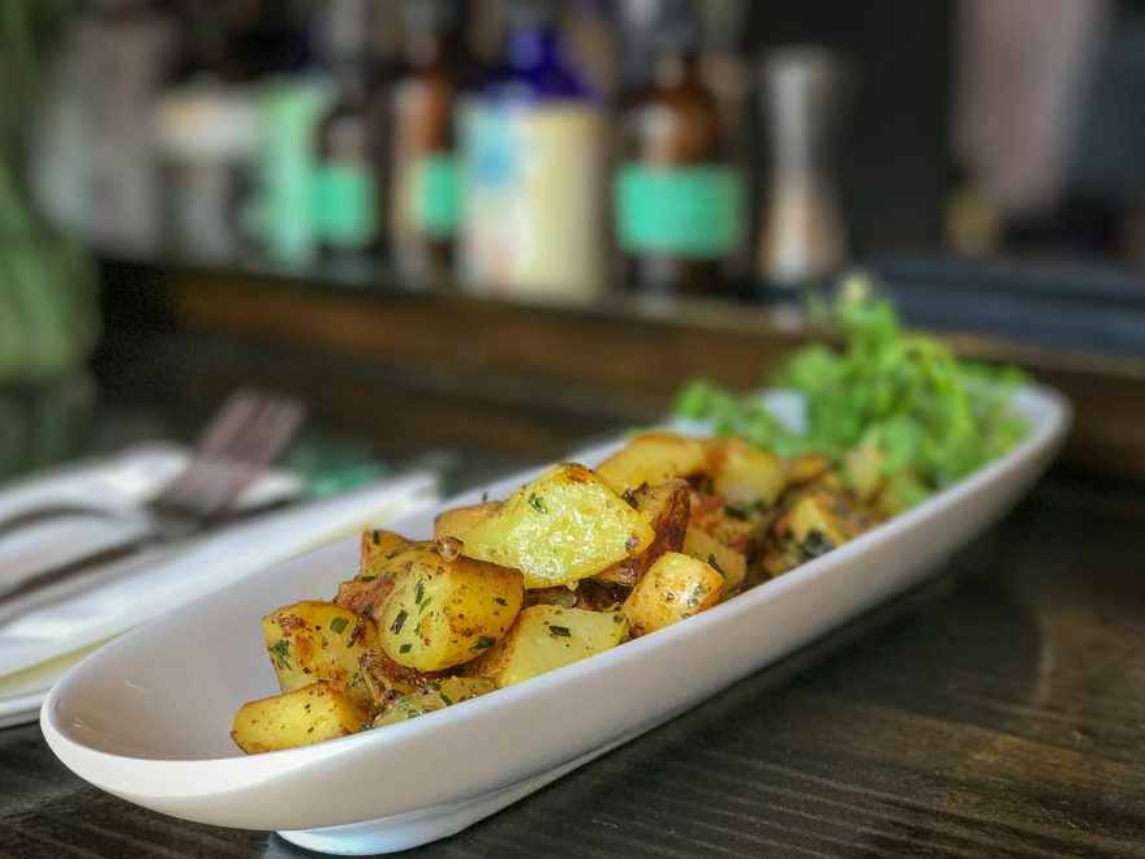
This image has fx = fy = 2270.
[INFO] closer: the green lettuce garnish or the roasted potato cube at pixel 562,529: the roasted potato cube
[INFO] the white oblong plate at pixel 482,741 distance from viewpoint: 47.6 centimeters
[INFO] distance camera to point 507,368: 100.7 centimeters
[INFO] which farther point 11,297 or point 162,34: point 162,34
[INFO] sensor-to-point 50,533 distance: 68.4 centimeters
